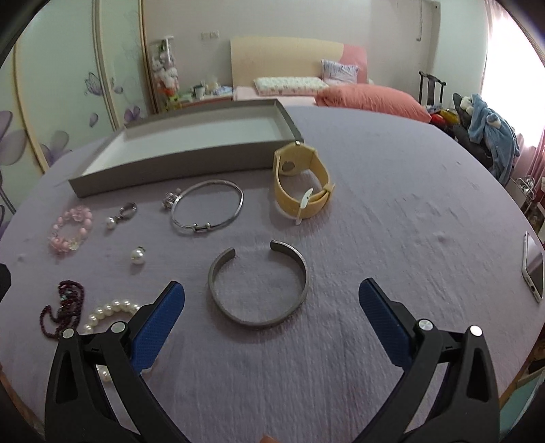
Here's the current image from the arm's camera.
> Say the depth of the spot at (259, 283). Write numbers in words.
one hundred thirty-nine millimetres
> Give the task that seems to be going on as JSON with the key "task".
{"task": "picking up jewellery-like items from a table, perhaps to put them in a tray"}
> Please compare the loose pearl at (137, 256) and the spot at (302, 183) and say which is nearer to the camera.
the loose pearl
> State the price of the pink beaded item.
Can't tell from the photo.
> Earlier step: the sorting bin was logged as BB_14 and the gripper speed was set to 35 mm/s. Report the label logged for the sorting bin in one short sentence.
The sorting bin was logged as BB_14.
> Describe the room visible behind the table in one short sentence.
It looks like a bedroom, with a bed and pillows in the background.
